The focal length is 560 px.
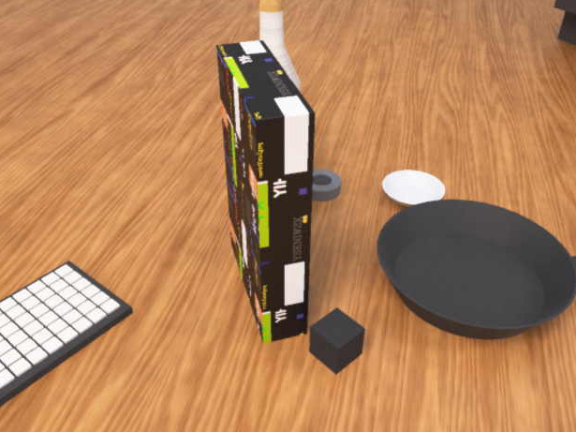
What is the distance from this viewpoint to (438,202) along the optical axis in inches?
30.95

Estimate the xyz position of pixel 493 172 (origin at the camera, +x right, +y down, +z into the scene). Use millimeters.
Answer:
(340, -71, 928)

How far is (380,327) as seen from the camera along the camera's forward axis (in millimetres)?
659

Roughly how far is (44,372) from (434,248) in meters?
0.505

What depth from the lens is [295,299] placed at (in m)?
0.610

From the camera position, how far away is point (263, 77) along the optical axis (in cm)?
53.7

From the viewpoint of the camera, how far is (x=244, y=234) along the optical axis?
635 mm

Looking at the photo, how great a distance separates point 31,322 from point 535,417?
0.555 metres

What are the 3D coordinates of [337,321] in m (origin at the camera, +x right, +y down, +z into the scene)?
(0.054, 0.115, 0.610)

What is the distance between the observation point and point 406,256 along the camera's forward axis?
754 millimetres

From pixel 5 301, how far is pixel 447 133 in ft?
2.535

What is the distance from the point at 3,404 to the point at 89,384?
8.4 cm

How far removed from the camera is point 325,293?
2.306 feet

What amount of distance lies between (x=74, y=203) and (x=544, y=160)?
0.776m

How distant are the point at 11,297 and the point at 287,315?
0.337 meters

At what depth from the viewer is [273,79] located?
21.02 inches

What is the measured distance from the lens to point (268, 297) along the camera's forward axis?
0.596 metres

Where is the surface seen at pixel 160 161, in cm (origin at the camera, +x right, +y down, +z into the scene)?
(-21.6, -9.2, 95.2)
